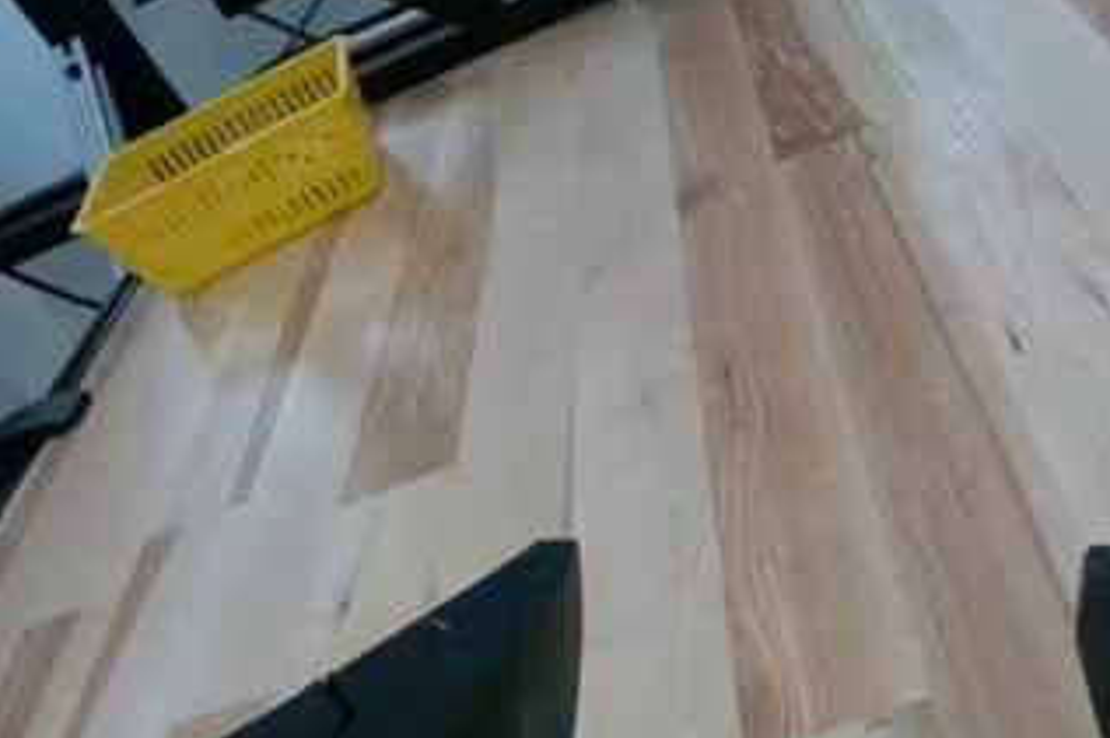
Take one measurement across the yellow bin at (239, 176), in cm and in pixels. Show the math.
Actual span ≈ 14.9 cm
Edges: (101, 246), (366, 109)
Span in the image = sqrt((366 - 101)^2 + (246 - 109)^2) = 298 px
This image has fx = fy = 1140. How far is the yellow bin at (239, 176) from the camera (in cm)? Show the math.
Distance from the camera = focal length * actual span / span in the image = 1140 * 14.9 / 298 = 57.0 cm
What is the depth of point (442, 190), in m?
0.563
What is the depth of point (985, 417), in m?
0.301
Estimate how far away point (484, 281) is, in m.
0.472
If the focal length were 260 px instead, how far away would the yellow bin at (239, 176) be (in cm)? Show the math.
Distance from the camera = focal length * actual span / span in the image = 260 * 14.9 / 298 = 13.0 cm
